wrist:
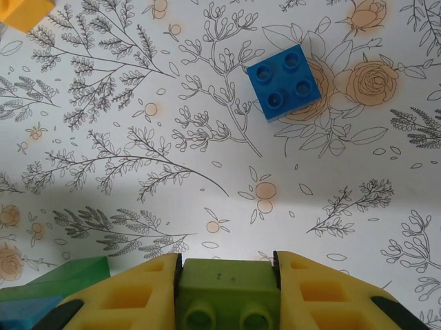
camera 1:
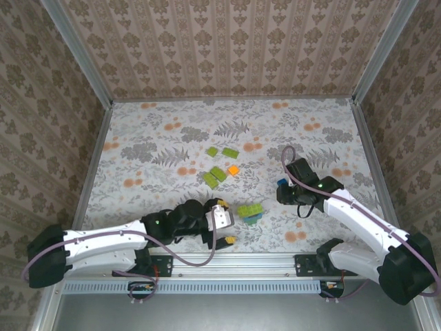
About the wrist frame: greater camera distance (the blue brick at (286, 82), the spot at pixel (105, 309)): blue brick at (286, 82)
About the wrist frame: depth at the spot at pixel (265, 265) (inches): 3.5
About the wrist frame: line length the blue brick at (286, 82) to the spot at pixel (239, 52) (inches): 1.6
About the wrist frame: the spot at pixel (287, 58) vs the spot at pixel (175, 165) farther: spot at pixel (175, 165)
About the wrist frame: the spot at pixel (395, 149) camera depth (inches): 6.1
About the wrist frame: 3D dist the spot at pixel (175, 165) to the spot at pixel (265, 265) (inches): 4.3
